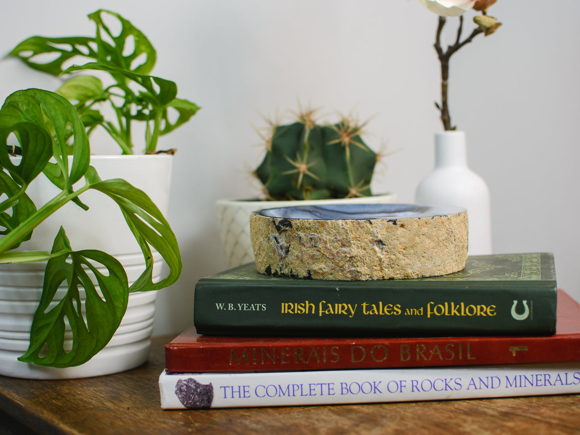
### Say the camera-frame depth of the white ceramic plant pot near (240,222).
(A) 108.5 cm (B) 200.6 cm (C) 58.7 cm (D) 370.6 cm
C

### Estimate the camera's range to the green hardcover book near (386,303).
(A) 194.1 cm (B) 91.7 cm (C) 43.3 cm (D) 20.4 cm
C

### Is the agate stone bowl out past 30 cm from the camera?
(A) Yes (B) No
A

